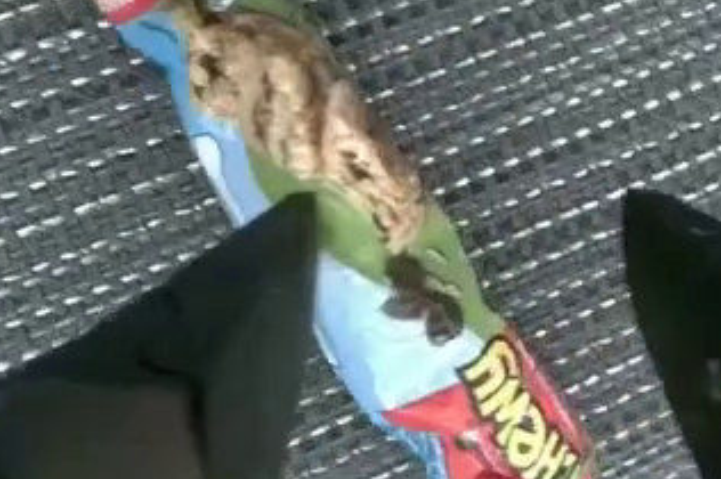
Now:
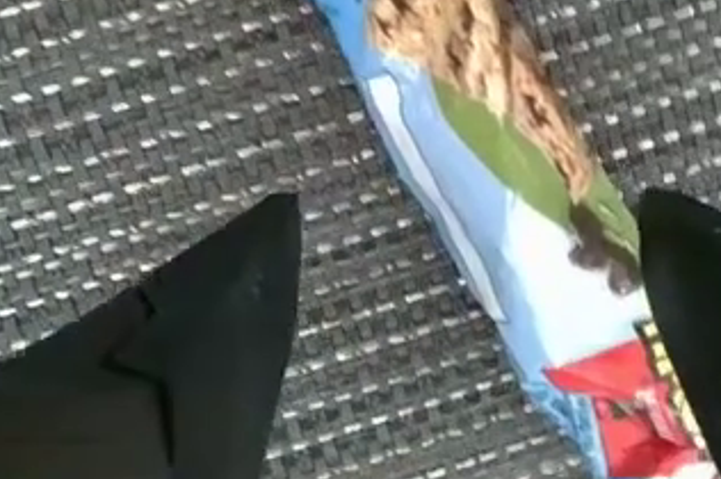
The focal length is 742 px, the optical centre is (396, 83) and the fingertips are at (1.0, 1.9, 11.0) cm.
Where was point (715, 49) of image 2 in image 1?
[546, 75]
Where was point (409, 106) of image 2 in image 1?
[228, 165]
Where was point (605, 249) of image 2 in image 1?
[428, 297]
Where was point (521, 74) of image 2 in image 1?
[338, 131]
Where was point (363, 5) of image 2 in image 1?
[184, 65]
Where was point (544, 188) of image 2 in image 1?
[357, 244]
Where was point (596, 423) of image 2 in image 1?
[442, 455]
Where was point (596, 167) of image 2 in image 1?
[430, 208]
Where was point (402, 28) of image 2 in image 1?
[216, 92]
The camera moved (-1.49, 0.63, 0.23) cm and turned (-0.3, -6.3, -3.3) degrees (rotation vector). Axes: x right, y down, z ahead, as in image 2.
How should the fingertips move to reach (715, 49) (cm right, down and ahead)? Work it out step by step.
Same point in image 1: (546, 75)
Lens distortion: small
Corrected for the turn = (546, 75) rotated by (0.3, 6.3, 3.3) degrees = (634, 82)
Parallax in x = 634 − 715 = -81 px
Pixels from centre = 634 − 396 = 238 px
Depth = (focal length × move right − pixels from centre × move ahead) / parallax = (742 × (-1.49) − 238 × 0.23) / (-81) = (-1105.58 − 54.74) / (-81) = -1160.32 / (-81) = 14.3 cm
Right of the camera = (x − centre x) × depth / focal length = (715 − 396) × 14.3 / 742 = 6.1 cm
Down from the camera = (y − centre y) × depth / focal length = (49 − 83) × 14.3 / 742 = -0.7 cm
Offset = (right, down, depth) − fingertips = (6.1, -0.7, 14.3) − (1.0, 1.9, 11.0) = (5.1, -2.6, 3.3) cm
If I closed now, would that point be between the fingertips? no
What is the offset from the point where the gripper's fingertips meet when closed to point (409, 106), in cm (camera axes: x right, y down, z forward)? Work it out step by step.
Same point in image 1: (228, 165)
Lens distortion: small
Corrected for the turn = (228, 165) rotated by (0.3, 6.3, 3.3) degrees = (308, 152)
Parallax in x = 308 − 409 = -101 px
Pixels from centre = 308 − 396 = -88 px
Depth = (focal length × move right − pixels from centre × move ahead) / parallax = (742 × (-1.49) − (-88) × 0.23) / (-101) = (-1105.58 − (-20.24)) / (-101) = -1085.34 / (-101) = 10.7 cm
Right of the camera = (x − centre x) × depth / focal length = (409 − 396) × 10.7 / 742 = 0.2 cm
Down from the camera = (y − centre y) × depth / focal length = (106 − 83) × 10.7 / 742 = 0.3 cm
Offset = (right, down, depth) − fingertips = (0.2, 0.3, 10.7) − (1.0, 1.9, 11.0) = (-0.8, -1.6, -0.3) cm
If I closed now, would that point be between the fingertips? maybe
